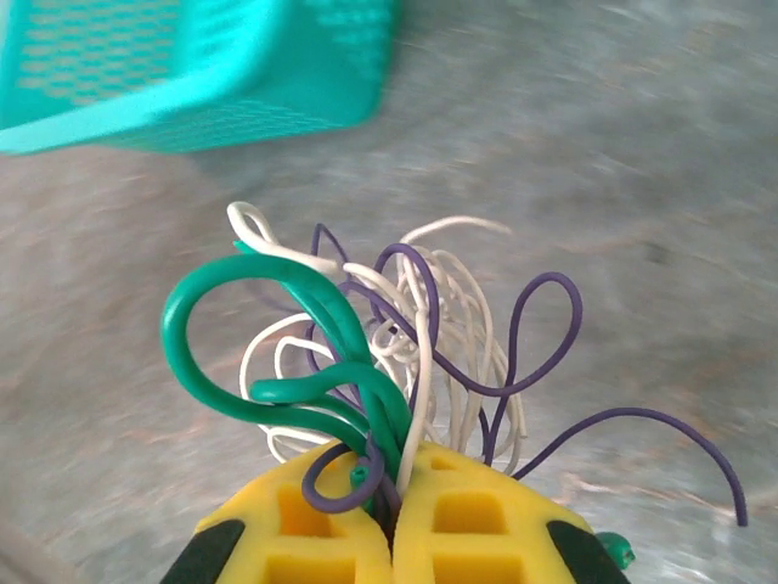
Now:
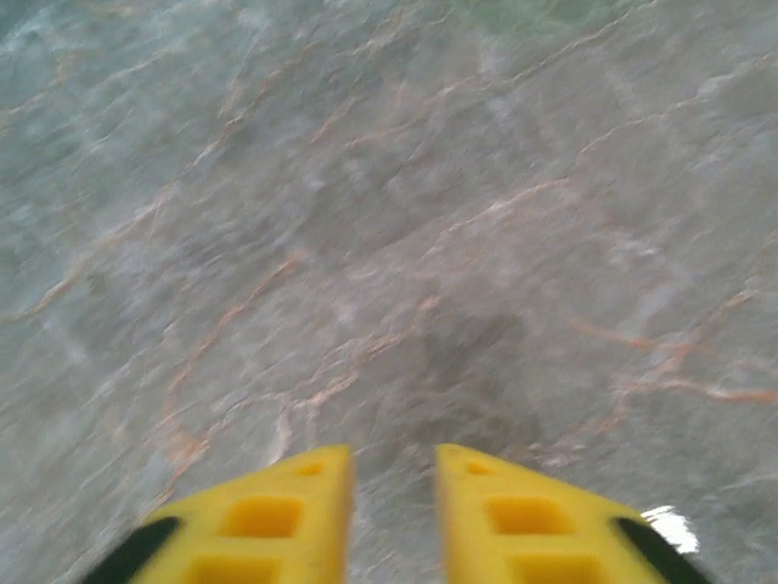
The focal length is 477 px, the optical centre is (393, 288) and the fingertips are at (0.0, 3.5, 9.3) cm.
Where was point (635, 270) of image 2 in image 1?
out of view
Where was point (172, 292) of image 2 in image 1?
[740, 294]
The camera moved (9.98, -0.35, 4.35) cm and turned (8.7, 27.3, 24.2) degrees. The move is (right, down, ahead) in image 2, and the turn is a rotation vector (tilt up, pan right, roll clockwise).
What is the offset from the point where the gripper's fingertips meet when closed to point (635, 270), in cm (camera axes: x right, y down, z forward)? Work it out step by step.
In image 1: out of view, so can't triangulate
Depth by eye ≈ 13.0 cm
Right of the camera = (x - centre x) · depth / focal length = (635 - 393) · 13.0 / 477 = 6.6 cm
Down from the camera = (y - centre y) · depth / focal length = (270 - 288) · 13.0 / 477 = -0.5 cm
Offset = (right, down, depth) - fingertips = (6.6, -0.5, 13.0) - (0.0, 3.5, 9.3) = (6.6, -4.0, 3.7) cm
If I closed now, would that point be between the fingertips? no
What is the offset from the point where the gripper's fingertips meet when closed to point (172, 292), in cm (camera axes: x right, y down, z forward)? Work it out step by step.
In image 1: (740, 294)
Lens distortion: small
With the camera's turn undone = (740, 294) rotated by (-8.7, -27.3, -24.2) degrees = (463, 284)
Parallax in x = 463 - 172 = 291 px
Pixels from centre = 463 - 393 = 70 px
Depth = (focal length · move right - pixels from centre · move ahead) / parallax = (477 · 9.98 - 70 · 4.35) / 291 = (4760.46 - 304.5) / 291 = 4455.96 / 291 = 15.3 cm
Right of the camera = (x - centre x) · depth / focal length = (172 - 393) · 15.3 / 477 = -7.1 cm
Down from the camera = (y - centre y) · depth / focal length = (292 - 288) · 15.3 / 477 = 0.1 cm
Offset = (right, down, depth) - fingertips = (-7.1, 0.1, 15.3) - (0.0, 3.5, 9.3) = (-7.1, -3.4, 6.0) cm
If I closed now, would that point be between the fingertips? no
